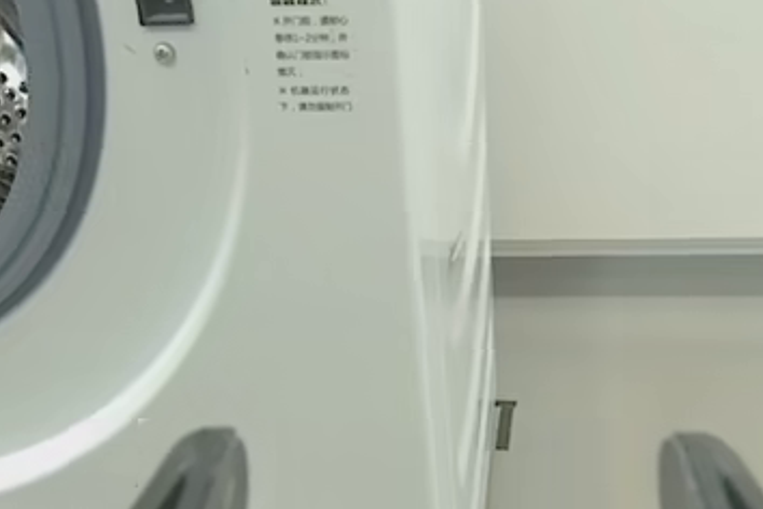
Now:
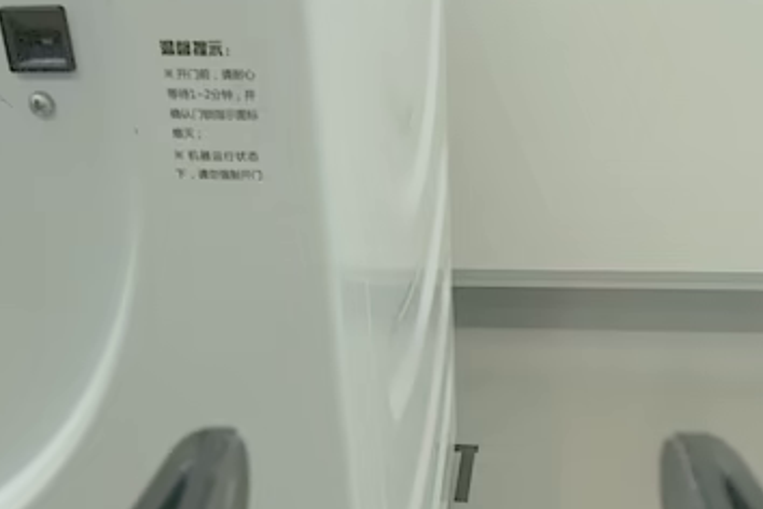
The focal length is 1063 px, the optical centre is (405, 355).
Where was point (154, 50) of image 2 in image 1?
[264, 2]
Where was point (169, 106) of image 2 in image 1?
[275, 49]
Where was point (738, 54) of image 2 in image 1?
[754, 30]
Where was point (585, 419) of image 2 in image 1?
[616, 376]
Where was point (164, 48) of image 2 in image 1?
[273, 0]
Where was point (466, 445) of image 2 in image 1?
[506, 400]
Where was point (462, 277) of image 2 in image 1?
[499, 246]
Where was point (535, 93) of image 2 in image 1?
[564, 71]
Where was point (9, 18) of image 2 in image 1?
out of view
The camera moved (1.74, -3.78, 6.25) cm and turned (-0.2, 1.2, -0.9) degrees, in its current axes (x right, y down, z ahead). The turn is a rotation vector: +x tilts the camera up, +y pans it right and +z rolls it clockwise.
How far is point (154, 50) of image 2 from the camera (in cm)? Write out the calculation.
Same point in image 1: (264, 2)
Lens distortion: small
With the camera's turn undone = (264, 2) rotated by (0.2, -1.2, 0.9) degrees = (247, -6)
Shift in x = 247 − 154 = 93 px
Pixels from centre = 247 − 405 = -158 px
Depth = (focal length × move right − pixels from centre × move ahead) / shift = (1063 × 1.74 − (-158) × 6.25) / 93 = (1849.62 − (-987.5)) / 93 = 2837.12 / 93 = 30.5 cm
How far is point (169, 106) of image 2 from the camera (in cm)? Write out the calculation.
Same point in image 1: (275, 49)
Lens distortion: small
With the camera's turn undone = (275, 49) rotated by (0.2, -1.2, 0.9) degrees = (257, 42)
Shift in x = 257 − 169 = 88 px
Pixels from centre = 257 − 405 = -148 px
Depth = (focal length × move right − pixels from centre × move ahead) / shift = (1063 × 1.74 − (-148) × 6.25) / 88 = (1849.62 − (-925)) / 88 = 2774.62 / 88 = 31.5 cm
